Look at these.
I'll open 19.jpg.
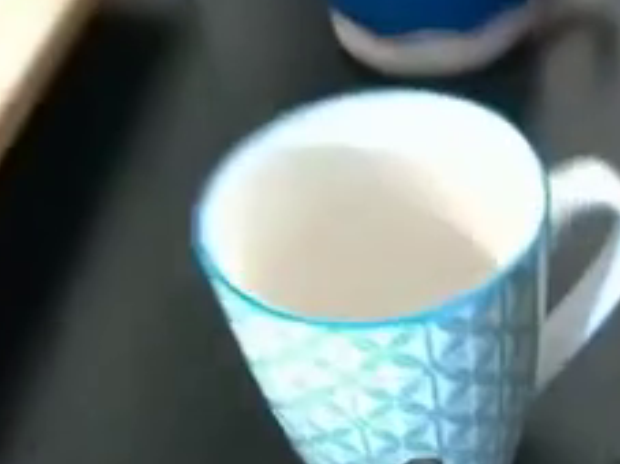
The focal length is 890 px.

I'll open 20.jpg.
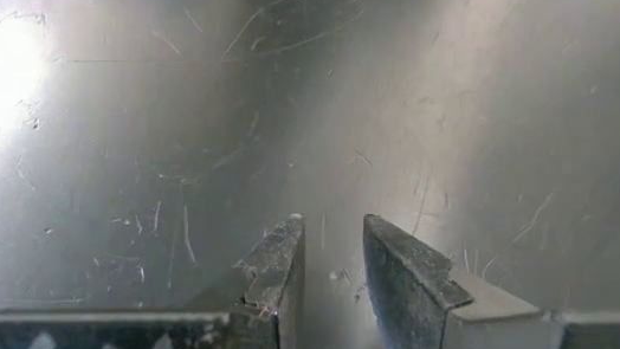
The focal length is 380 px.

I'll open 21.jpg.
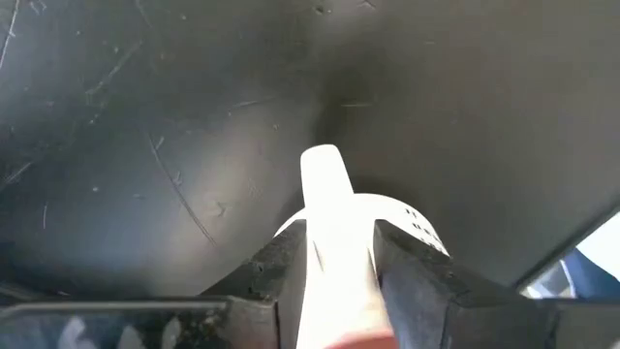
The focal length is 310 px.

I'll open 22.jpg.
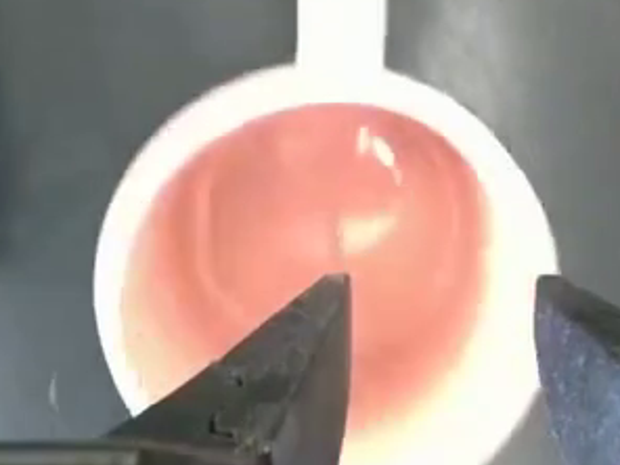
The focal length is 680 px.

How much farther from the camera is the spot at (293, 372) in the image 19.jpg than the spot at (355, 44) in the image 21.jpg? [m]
0.059

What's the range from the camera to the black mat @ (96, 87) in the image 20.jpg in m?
0.219

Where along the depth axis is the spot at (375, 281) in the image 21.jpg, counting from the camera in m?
0.095

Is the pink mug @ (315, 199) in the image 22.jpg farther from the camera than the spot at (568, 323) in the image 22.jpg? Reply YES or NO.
YES

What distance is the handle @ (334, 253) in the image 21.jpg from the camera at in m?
0.098

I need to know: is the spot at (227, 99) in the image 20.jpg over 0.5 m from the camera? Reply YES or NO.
NO

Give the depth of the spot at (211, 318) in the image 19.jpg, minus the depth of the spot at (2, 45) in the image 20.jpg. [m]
0.112

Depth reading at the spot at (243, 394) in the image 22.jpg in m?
0.069

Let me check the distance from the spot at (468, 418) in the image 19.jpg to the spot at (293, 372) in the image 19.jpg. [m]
0.045

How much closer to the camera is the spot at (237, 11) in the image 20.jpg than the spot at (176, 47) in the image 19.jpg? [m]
0.257

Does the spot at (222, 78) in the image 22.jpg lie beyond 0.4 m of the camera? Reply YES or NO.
NO

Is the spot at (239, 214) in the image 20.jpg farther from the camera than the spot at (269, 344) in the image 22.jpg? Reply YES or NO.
YES

